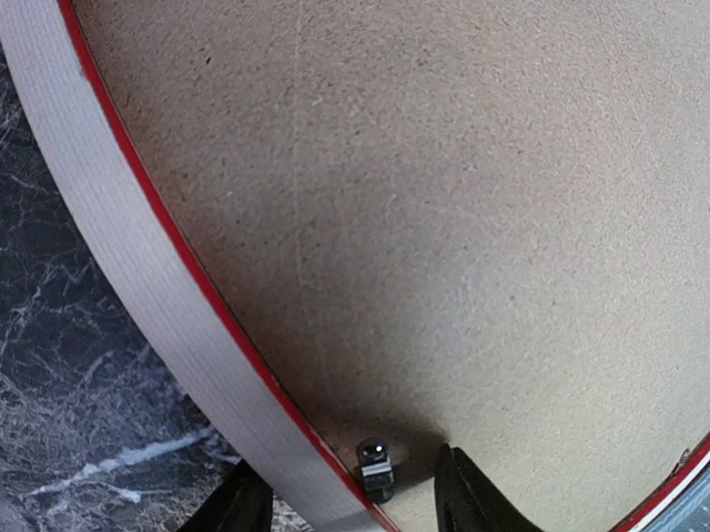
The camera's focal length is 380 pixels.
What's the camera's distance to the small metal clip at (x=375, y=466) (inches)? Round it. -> Approximately 4 in.
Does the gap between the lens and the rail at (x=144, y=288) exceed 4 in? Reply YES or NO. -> NO.
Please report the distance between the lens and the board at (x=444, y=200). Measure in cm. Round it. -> Roughly 8 cm.
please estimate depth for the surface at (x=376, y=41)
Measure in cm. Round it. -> Close to 7 cm.
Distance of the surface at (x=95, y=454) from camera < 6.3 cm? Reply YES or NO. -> NO.
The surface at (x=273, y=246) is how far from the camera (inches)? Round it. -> Roughly 3 in.
